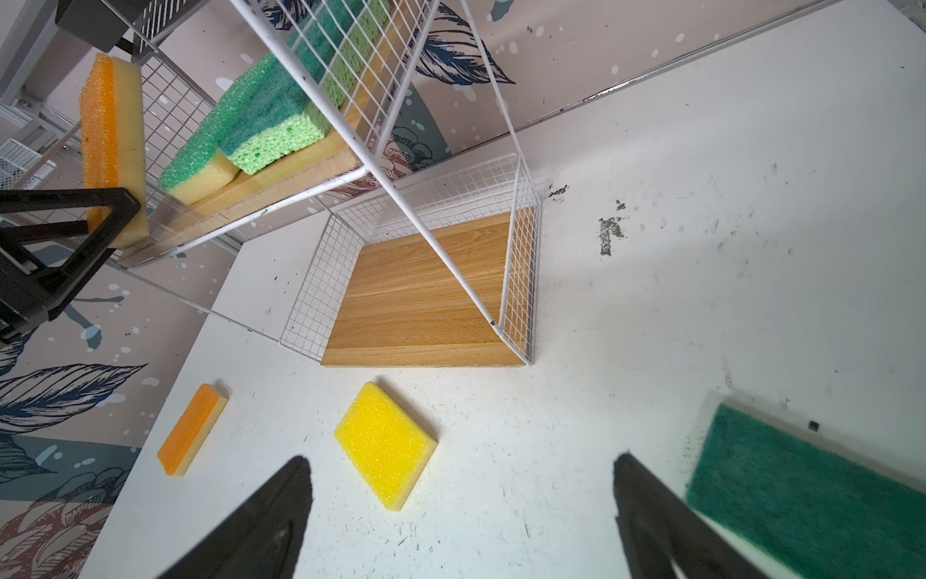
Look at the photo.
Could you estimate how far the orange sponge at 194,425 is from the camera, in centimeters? Around 51.6 centimeters.
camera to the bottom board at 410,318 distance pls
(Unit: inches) About 16.0 inches from the camera.
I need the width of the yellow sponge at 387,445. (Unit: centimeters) The yellow sponge at 387,445: about 7.4 centimeters.
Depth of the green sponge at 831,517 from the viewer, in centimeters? The depth is 18.0 centimeters.
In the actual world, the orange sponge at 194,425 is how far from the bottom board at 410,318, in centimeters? Straight line: 41.3 centimeters.
